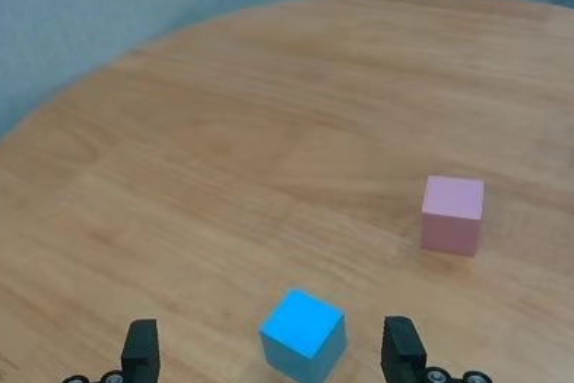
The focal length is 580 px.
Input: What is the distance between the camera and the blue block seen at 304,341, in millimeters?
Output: 264
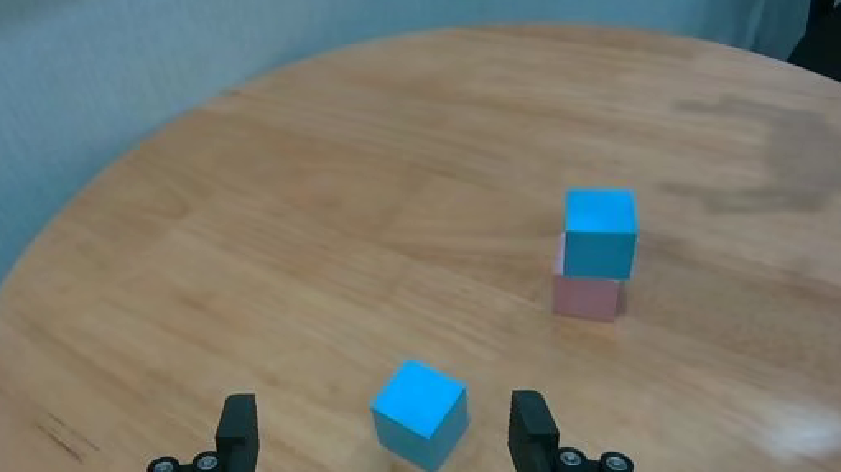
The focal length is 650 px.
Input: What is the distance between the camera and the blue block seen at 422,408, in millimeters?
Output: 267
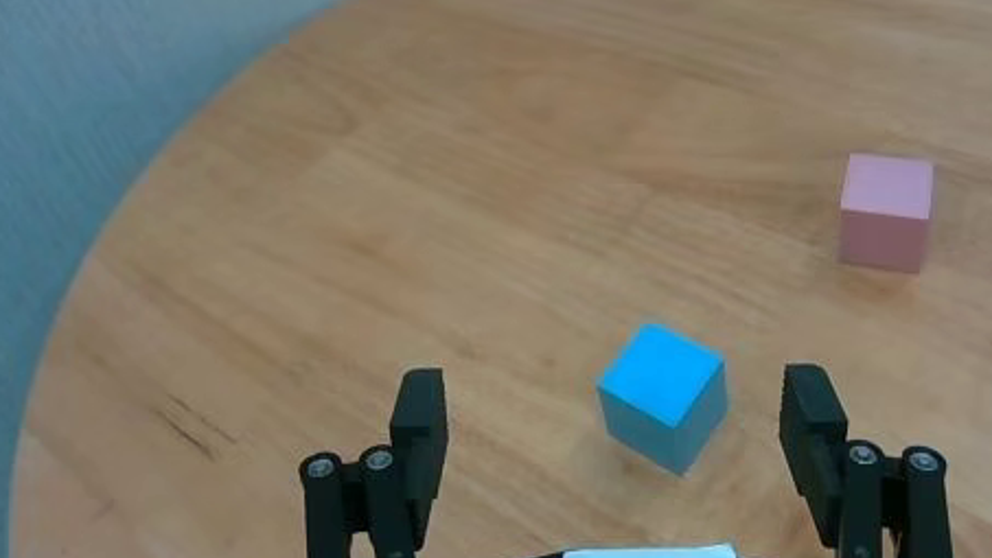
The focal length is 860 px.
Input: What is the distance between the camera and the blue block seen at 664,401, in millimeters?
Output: 264
